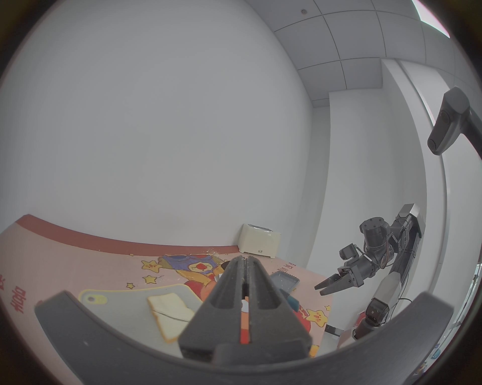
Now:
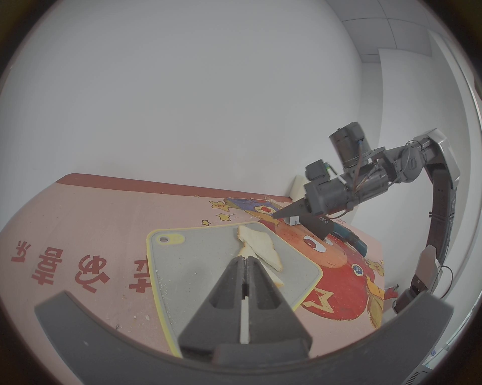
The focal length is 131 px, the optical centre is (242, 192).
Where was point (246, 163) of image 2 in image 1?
[185, 218]
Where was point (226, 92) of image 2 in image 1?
[165, 151]
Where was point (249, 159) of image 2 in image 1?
[189, 214]
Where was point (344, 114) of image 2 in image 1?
[292, 159]
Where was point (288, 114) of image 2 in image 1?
[230, 167]
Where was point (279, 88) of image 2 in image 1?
[222, 144]
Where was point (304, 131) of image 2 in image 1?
[248, 182]
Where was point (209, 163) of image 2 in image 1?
[147, 220]
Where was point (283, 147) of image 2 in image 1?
[226, 199]
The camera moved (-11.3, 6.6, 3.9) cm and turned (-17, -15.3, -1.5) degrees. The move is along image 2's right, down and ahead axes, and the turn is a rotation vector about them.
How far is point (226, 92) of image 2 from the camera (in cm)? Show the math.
In image 1: (165, 151)
Lens distortion: too large to triangulate
Estimated depth ≈ 41.9 cm
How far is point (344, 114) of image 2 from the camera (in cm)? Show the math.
In image 1: (292, 159)
Lens distortion: too large to triangulate
Estimated depth ≈ 88.1 cm
